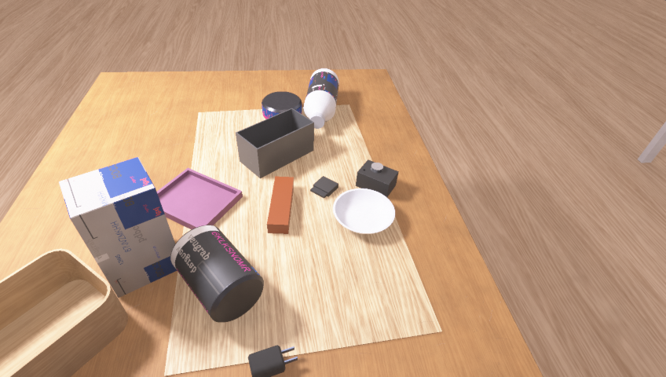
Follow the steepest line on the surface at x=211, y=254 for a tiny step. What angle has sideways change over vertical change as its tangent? 89°.
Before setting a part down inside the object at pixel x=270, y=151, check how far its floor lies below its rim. 63 millimetres.
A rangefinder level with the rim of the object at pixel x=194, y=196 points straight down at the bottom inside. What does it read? 9 millimetres.
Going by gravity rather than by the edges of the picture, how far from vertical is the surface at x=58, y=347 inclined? 0°.
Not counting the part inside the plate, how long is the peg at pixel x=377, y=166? 7 millimetres.
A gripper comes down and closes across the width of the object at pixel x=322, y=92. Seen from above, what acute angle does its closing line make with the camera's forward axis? 86°.
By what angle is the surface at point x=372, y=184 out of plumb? 0°.
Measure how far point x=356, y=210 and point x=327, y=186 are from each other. 68 millimetres.
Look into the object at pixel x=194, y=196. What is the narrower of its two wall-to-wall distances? 88 millimetres.
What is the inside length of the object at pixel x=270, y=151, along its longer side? 124 millimetres.
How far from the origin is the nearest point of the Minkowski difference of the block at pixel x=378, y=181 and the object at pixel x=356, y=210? 15 millimetres.
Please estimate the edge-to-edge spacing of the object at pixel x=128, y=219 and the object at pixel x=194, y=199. 27 millimetres.
